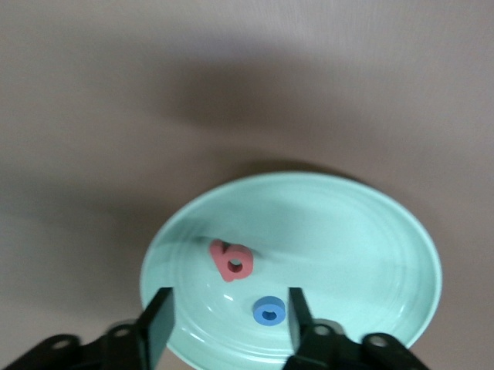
Input: how far till the fingertips are even with the green plate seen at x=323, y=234
Give it in centimetres. Round it. Digits only.
Output: 4
Input: Am I supposed to move up or down in my camera frame to point at the green plate?
Output: up
Input: How far left/right must the TCP travel to sit in line with the green plate? Give it in centimetres. Round it. Digits only. Positive means right.
Output: 6
